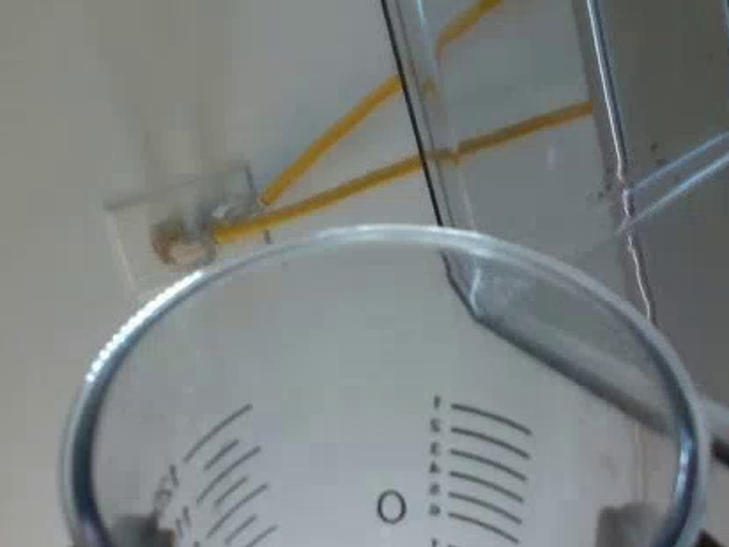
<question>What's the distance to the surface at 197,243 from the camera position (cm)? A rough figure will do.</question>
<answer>81 centimetres</answer>
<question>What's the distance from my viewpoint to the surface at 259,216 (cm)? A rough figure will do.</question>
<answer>82 centimetres</answer>
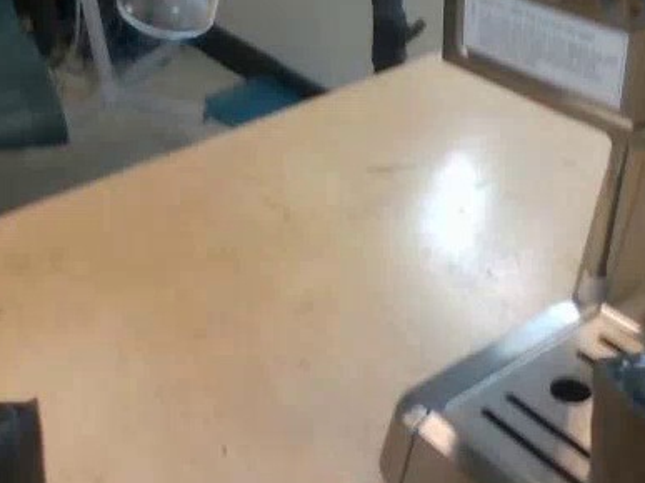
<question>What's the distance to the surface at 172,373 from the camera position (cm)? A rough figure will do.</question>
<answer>57 centimetres</answer>
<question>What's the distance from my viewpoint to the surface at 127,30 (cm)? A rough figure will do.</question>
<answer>261 centimetres</answer>
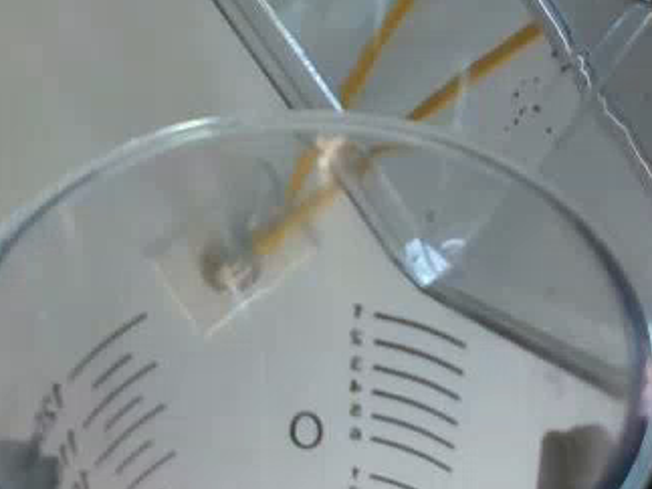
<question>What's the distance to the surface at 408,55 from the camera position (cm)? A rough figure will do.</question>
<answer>82 centimetres</answer>
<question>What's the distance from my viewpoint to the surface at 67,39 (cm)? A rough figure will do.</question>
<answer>83 centimetres</answer>
